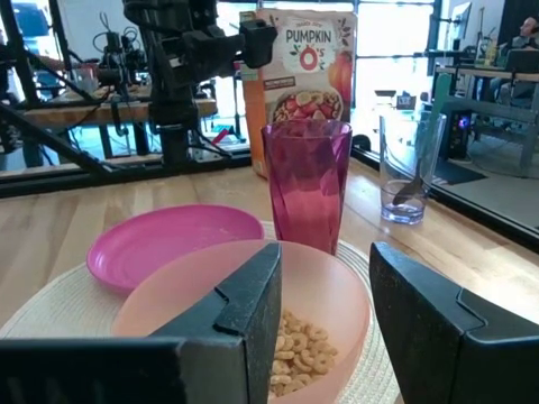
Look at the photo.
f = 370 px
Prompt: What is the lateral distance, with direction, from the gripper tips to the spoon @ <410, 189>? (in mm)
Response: The left/right gap between the gripper fingers and the spoon @ <410, 189> measures 136 mm right.

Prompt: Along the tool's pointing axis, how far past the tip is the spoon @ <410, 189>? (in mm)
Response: The fingertips would draw level with the spoon @ <410, 189> after a forward move of 366 mm.

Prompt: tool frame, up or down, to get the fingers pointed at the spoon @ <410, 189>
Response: For pointing at the spoon @ <410, 189>, the required vertical shift in the gripper's frame is down.

